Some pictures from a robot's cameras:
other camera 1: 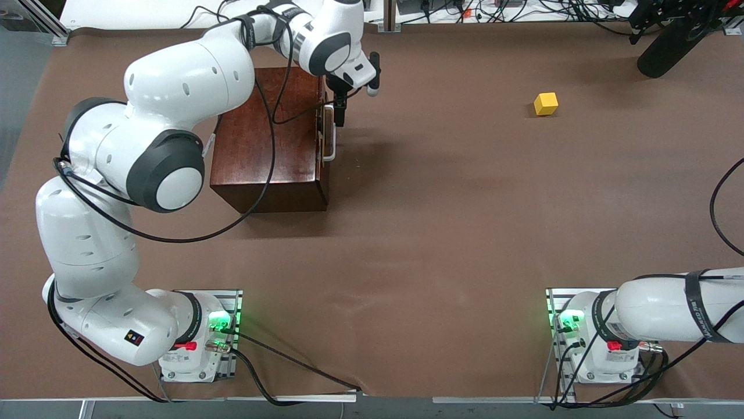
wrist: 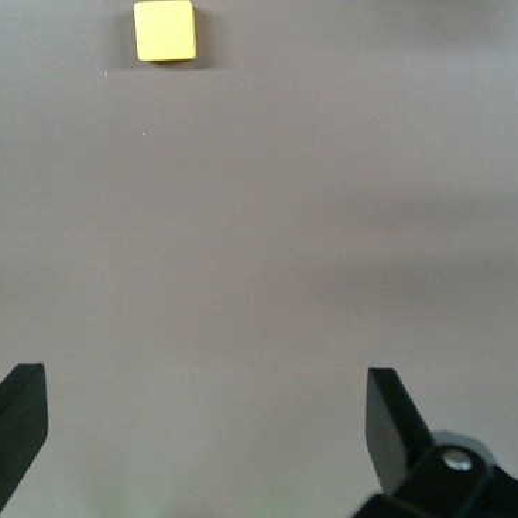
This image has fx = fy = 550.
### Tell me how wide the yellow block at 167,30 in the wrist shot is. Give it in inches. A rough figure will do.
Something like 2 inches.

